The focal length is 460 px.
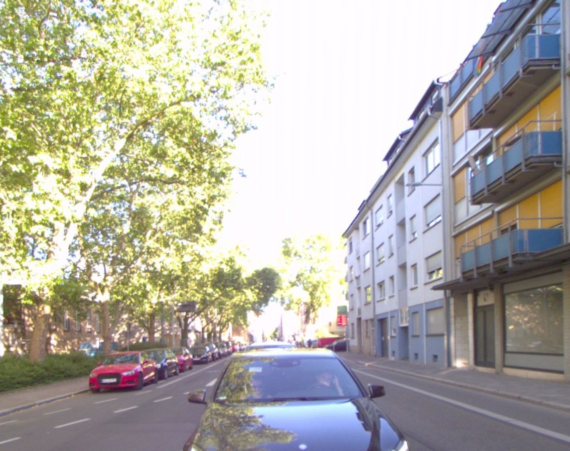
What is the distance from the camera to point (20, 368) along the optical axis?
16172 mm

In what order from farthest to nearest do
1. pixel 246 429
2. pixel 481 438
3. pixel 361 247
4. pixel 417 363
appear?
pixel 361 247
pixel 417 363
pixel 481 438
pixel 246 429

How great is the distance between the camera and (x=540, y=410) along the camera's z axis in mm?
10123

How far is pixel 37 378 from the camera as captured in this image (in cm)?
1597

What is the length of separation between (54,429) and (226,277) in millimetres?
28732

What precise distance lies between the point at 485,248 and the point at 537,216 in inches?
70.0

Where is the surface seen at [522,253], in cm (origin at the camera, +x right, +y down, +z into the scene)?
(673, 90, 1359)

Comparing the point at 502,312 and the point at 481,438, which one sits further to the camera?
the point at 502,312

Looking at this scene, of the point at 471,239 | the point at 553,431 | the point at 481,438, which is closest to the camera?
the point at 481,438

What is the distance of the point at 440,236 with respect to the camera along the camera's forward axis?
77.1 ft

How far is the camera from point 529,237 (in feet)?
45.0

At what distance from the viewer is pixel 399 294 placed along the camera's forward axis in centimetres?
3022

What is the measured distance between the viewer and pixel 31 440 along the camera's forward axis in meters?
7.60

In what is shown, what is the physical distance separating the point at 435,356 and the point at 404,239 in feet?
31.9

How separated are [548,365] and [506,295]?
3.42m

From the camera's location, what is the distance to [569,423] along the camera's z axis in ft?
28.5

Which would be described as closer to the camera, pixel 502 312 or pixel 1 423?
pixel 1 423

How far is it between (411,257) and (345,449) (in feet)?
84.2

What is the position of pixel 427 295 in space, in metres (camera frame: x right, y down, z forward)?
(7.61, 3.84, 24.78)

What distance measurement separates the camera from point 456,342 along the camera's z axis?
2058cm

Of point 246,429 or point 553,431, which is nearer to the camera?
point 246,429

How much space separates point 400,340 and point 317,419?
89.6 feet

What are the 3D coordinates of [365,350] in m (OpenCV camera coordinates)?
(7.23, 11.21, 40.23)
